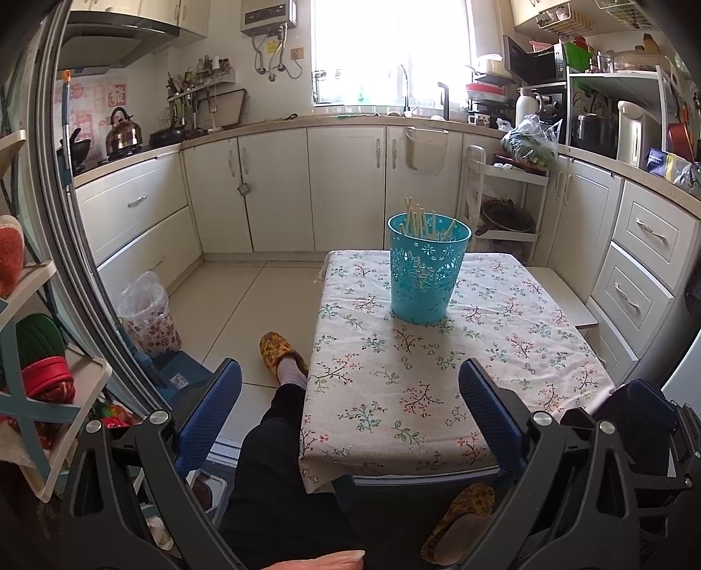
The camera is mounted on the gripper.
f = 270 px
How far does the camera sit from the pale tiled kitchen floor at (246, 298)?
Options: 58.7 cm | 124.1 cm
124.1 cm

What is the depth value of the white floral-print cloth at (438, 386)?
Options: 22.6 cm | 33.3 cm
33.3 cm

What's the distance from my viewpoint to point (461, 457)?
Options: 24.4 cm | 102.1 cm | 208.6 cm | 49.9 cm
24.4 cm

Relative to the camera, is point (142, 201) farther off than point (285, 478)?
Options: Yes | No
Yes

